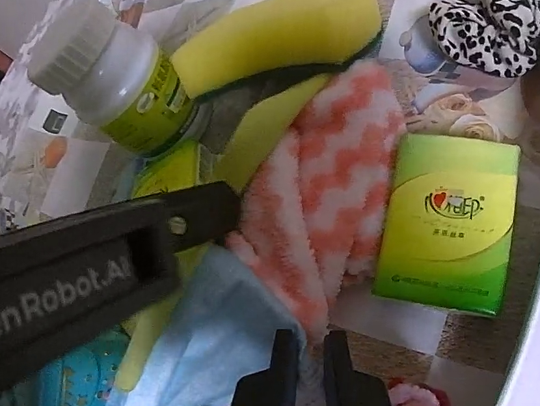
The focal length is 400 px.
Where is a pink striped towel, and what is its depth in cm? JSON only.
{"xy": [317, 198], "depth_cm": 14.2}
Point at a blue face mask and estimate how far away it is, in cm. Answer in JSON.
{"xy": [219, 333], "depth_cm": 12.4}
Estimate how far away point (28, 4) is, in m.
0.721
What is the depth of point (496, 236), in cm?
12.4
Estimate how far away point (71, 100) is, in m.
0.164
